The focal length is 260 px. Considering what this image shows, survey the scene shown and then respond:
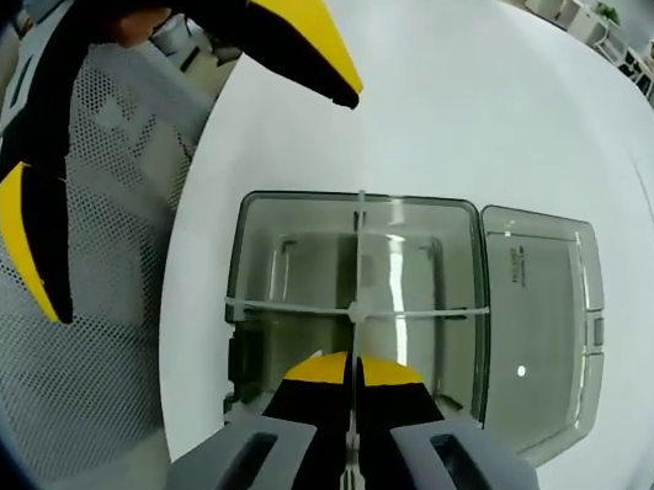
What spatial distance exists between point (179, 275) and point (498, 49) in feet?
1.462

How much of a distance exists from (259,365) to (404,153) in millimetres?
171

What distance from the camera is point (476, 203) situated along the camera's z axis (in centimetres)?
16.1

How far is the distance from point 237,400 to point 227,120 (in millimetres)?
213

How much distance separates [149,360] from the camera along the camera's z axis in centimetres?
16.8

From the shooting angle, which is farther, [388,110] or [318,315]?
[388,110]

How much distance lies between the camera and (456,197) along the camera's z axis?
0.536 ft

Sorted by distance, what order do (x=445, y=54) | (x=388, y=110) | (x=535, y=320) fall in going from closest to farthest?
(x=535, y=320)
(x=388, y=110)
(x=445, y=54)

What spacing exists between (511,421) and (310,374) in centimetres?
12.2

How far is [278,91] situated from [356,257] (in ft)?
0.554

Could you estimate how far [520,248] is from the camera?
0.400ft

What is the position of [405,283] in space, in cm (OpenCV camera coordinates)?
(4.7, 2.3, 14.9)

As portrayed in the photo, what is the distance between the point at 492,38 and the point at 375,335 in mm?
423

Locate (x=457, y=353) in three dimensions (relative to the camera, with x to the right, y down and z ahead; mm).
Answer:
(69, 60, 120)

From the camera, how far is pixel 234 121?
20.0 cm

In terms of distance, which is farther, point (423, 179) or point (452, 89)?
point (452, 89)

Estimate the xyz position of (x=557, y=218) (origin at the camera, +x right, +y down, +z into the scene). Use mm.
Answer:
(147, -16, 118)

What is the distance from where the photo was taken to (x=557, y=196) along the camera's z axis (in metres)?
0.157

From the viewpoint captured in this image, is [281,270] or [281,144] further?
[281,144]

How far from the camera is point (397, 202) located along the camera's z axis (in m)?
0.117

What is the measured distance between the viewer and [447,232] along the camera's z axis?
0.452ft

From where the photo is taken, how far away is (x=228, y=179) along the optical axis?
0.598ft

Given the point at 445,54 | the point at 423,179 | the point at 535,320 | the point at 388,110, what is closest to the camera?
the point at 535,320
